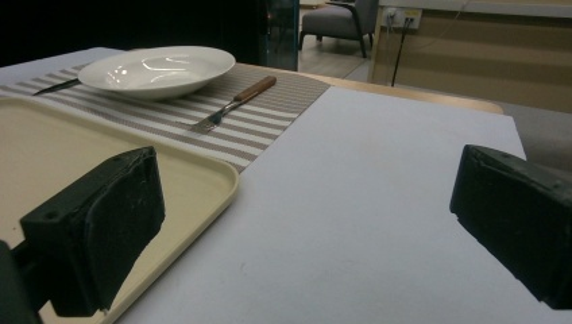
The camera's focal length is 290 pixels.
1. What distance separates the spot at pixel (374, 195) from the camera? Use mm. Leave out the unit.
241
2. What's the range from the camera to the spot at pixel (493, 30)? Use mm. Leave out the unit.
1195
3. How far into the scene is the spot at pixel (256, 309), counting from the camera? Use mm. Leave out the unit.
162
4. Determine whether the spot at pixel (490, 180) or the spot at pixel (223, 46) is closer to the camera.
spot at pixel (490, 180)
